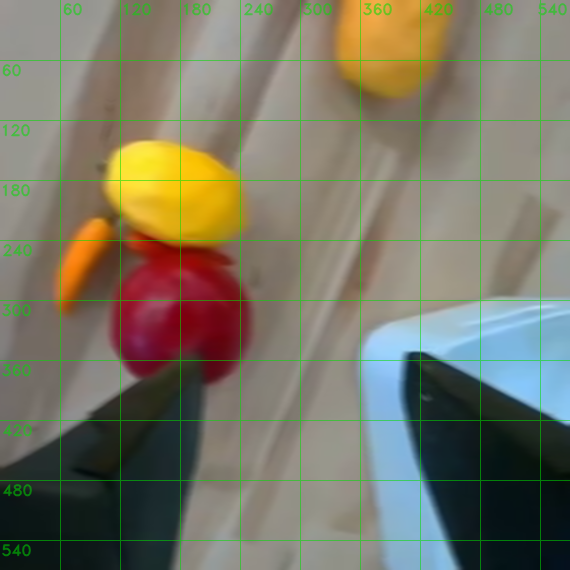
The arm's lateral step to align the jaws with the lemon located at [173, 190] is 0.051 m left.
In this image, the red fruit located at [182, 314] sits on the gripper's left.
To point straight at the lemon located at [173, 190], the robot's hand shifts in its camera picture up.
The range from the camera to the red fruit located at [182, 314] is 0.230 m.
